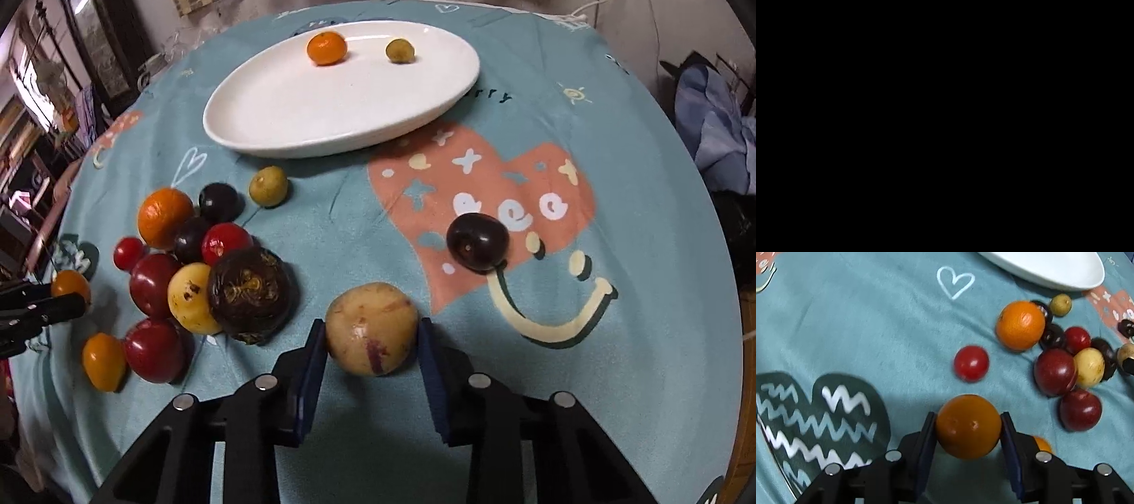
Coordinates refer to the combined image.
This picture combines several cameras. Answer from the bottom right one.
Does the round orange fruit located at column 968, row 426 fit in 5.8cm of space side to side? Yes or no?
yes

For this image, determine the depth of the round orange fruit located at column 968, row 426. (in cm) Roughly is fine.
about 10cm

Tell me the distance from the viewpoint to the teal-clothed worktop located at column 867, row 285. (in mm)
about 191mm

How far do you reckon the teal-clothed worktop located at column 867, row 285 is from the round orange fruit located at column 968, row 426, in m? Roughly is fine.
about 0.18m

